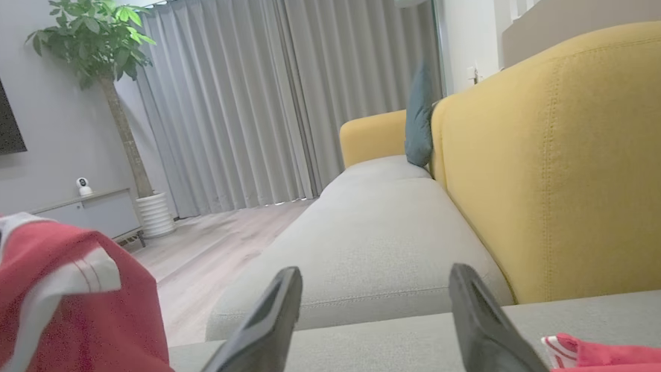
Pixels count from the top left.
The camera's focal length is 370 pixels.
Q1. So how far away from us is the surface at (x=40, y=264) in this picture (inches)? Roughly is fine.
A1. It's roughly 8 inches from the lens.

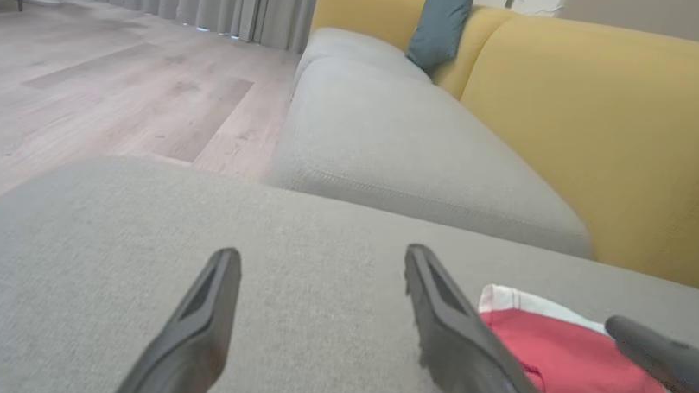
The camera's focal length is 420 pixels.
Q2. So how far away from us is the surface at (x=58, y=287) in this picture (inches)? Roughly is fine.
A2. It's roughly 10 inches from the lens.

